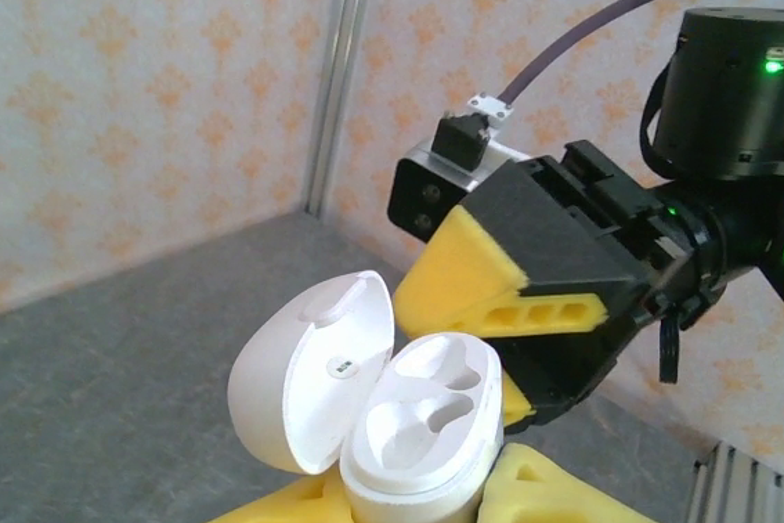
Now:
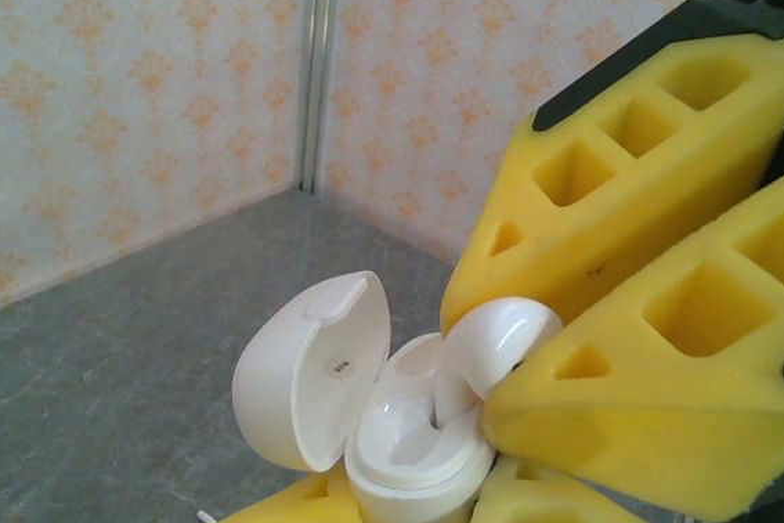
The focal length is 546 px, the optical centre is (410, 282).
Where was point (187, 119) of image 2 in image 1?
[200, 137]
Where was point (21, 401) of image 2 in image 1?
[4, 419]
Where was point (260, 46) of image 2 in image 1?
[280, 69]
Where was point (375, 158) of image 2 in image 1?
[384, 188]
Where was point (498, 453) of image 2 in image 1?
moved
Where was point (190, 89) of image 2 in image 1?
[206, 107]
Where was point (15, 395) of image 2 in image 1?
out of view
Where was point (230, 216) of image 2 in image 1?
[233, 235]
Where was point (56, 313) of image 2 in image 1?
[48, 325]
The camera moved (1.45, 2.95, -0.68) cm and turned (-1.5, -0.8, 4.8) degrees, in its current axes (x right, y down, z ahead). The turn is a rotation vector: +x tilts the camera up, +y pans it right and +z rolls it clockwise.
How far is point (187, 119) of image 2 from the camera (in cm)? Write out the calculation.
Match in image 1: (200, 137)
Lens distortion: small
Without the rotation = (200, 137) rotated by (1.5, 0.8, -4.8) degrees = (195, 140)
Disparity in y = 140 - 119 = 21 px
Pixels from centre = 140 - 282 = -142 px
Depth = (focal length · move down - pixels from centre · move ahead) / disparity = (546 · 2.95 - (-142) · (-0.68)) / 21 = (1610.7 - 96.56) / 21 = 1514.14 / 21 = 72.1 cm
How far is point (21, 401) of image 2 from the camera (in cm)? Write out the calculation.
Match in image 1: (4, 419)
Lens distortion: small
Without the rotation = (4, 419) rotated by (1.5, 0.8, -4.8) degrees = (30, 435)
Disparity in y = 435 - 401 = 34 px
Pixels from centre = 435 - 282 = 153 px
Depth = (focal length · move down - pixels from centre · move ahead) / disparity = (546 · 2.95 - 153 · (-0.68)) / 34 = (1610.7 - (-104.04)) / 34 = 1714.74 / 34 = 50.4 cm
